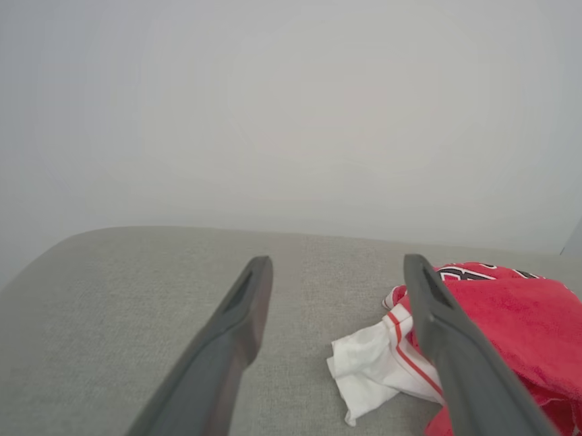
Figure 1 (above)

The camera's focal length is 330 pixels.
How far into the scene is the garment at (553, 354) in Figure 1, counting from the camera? Roughly 7.8 inches.
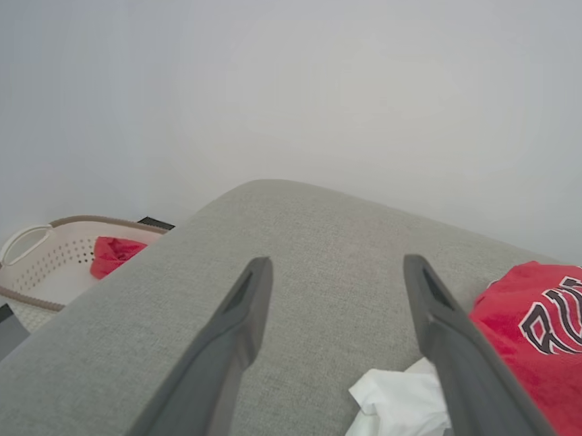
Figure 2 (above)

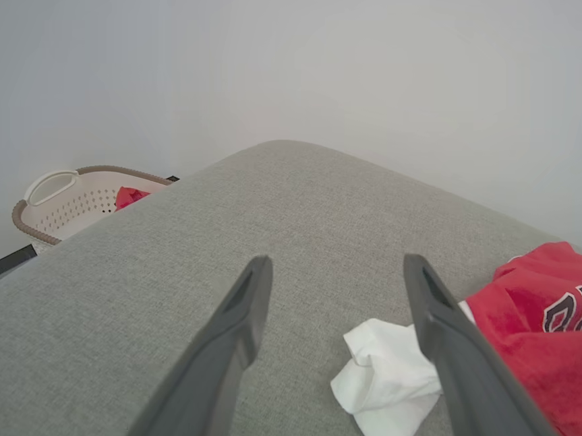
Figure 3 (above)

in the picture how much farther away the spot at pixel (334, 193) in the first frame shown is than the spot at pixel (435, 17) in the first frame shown Roughly 6.4 inches.
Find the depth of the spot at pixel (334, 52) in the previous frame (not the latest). Roughly 22.9 inches.
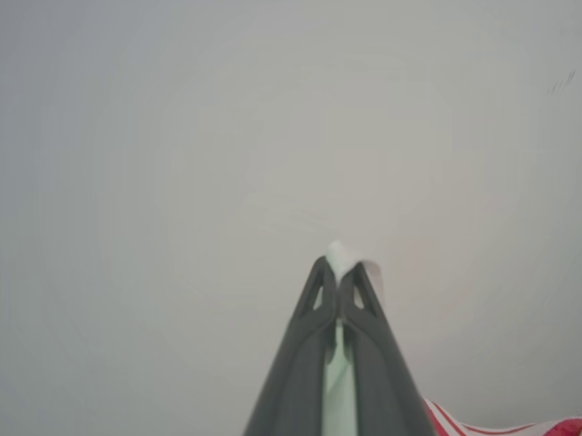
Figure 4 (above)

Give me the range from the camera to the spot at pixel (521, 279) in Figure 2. Roughly 10.1 inches.
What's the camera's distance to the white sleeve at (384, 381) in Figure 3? Roughly 6.8 inches.
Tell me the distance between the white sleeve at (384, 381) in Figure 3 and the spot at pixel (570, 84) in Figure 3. Roughly 21.9 inches.
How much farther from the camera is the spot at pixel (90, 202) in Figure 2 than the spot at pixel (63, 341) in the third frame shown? 22.9 inches.
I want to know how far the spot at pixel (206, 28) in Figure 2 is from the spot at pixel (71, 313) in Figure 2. Roughly 22.1 inches.
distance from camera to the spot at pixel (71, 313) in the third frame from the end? Roughly 11.8 inches.
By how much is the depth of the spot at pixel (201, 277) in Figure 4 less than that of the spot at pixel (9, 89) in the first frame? 8.9 inches.
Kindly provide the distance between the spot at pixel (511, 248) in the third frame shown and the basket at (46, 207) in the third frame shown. Roughly 31.3 inches.
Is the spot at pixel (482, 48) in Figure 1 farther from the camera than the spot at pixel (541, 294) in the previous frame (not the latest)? Yes.
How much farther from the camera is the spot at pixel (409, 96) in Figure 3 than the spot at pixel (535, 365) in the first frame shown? 15.1 inches.
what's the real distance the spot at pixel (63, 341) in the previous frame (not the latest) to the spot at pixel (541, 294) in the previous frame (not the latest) Roughly 12.0 inches.
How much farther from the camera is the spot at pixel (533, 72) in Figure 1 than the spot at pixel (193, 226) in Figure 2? 3.6 inches.
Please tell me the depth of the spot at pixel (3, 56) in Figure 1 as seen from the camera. Roughly 20.5 inches.
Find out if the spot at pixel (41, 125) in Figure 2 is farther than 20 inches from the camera Yes.
